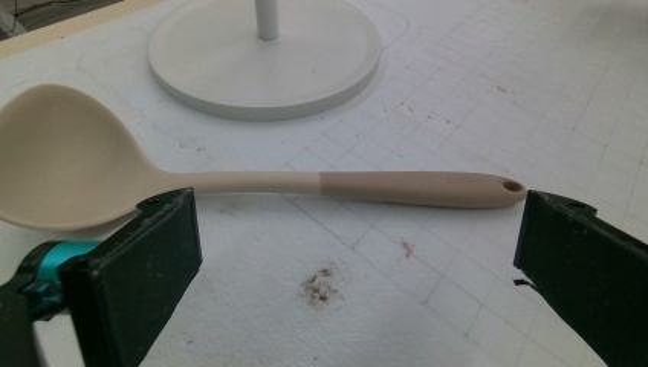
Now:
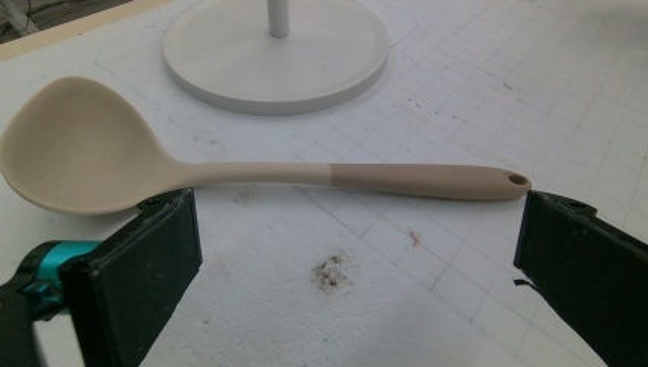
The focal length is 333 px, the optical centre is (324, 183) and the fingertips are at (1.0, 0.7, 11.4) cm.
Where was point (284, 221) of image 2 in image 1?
[273, 232]
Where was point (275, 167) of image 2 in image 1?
[263, 176]
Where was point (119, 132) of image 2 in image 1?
[101, 141]
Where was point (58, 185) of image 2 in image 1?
[33, 199]
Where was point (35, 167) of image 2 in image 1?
[7, 181]
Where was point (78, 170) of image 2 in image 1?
[56, 182]
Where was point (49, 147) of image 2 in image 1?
[24, 159]
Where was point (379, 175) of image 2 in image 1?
[371, 183]
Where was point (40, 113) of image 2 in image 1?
[13, 124]
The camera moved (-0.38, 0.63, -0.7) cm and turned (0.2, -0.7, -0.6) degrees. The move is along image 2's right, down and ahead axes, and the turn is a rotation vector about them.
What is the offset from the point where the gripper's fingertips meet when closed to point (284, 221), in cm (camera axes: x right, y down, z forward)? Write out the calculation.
Same point in image 1: (273, 232)
Lens distortion: small
Without the rotation = (273, 232) rotated by (-0.2, 0.7, 0.6) degrees = (277, 233)
Disparity in y = 233 - 221 = 12 px
Pixels from centre = 233 - 183 = 50 px
Depth = (focal length * move down - pixels from centre * move ahead) / disparity = (333 * 0.63 - 50 * (-0.7)) / 12 = (209.79 - (-35)) / 12 = 244.79 / 12 = 20.4 cm
Right of the camera = (x - centre x) * depth / focal length = (284 - 324) * 20.4 / 333 = -2.5 cm
Down from the camera = (y - centre y) * depth / focal length = (221 - 183) * 20.4 / 333 = 2.3 cm
Offset = (right, down, depth) - fingertips = (-2.5, 2.3, 20.4) - (1.0, 0.7, 11.4) = (-3.5, 1.6, 9.0) cm
Would closing now pinch that exact spot? no
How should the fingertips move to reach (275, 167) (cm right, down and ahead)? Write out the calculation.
Same point in image 1: (263, 176)
Lens distortion: small
Without the rotation = (263, 176) rotated by (-0.2, 0.7, 0.6) degrees = (267, 177)
Disparity in y = 177 - 167 = 10 px
Pixels from centre = 177 - 183 = -6 px
Depth = (focal length * move down - pixels from centre * move ahead) / disparity = (333 * 0.63 - (-6) * (-0.7)) / 10 = (209.79 - 4.2) / 10 = 205.59 / 10 = 20.6 cm
Right of the camera = (x - centre x) * depth / focal length = (275 - 324) * 20.6 / 333 = -3.0 cm
Down from the camera = (y - centre y) * depth / focal length = (167 - 183) * 20.6 / 333 = -1.0 cm
Offset = (right, down, depth) - fingertips = (-3.0, -1.0, 20.6) - (1.0, 0.7, 11.4) = (-4.0, -1.7, 9.2) cm
Would closing now pinch that exact spot? no
